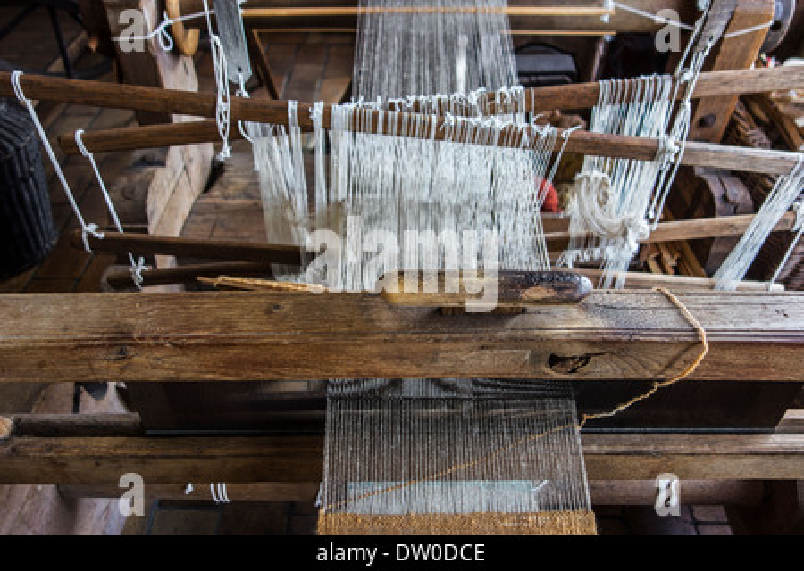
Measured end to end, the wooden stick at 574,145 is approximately 86.3 cm.
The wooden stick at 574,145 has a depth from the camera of 110.6 cm.
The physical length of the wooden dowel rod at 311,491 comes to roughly 90.2 cm.
